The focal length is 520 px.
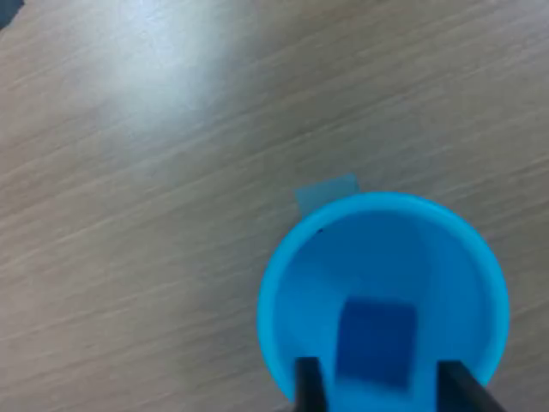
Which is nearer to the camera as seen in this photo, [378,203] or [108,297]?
[378,203]

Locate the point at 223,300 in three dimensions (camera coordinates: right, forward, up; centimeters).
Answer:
(-2.7, 28.6, -5.1)

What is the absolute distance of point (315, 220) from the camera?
20.5 cm

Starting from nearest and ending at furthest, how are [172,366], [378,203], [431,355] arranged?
[378,203]
[431,355]
[172,366]

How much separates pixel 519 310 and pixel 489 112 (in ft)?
0.349

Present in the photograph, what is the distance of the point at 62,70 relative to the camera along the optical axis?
0.275m

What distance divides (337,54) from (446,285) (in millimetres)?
128

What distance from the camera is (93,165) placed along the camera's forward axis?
28.0cm

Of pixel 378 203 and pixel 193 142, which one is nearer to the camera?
pixel 378 203

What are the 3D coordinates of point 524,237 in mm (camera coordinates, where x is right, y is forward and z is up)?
(132, 278, -16)

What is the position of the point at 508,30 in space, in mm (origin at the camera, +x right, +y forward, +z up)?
(118, 268, 89)

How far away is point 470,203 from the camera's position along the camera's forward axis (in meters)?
0.277

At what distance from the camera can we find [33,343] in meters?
0.291

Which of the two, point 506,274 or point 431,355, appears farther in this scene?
point 506,274

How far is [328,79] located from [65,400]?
226 millimetres

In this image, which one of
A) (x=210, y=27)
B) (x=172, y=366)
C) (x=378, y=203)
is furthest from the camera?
(x=172, y=366)

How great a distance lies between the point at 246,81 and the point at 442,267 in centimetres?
13.6

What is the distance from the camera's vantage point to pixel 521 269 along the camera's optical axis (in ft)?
0.919

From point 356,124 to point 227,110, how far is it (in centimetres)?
6.8

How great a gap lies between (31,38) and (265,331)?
19.4 centimetres

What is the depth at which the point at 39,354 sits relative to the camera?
0.957ft

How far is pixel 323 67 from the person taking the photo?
0.271 meters

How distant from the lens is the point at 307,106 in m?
0.274
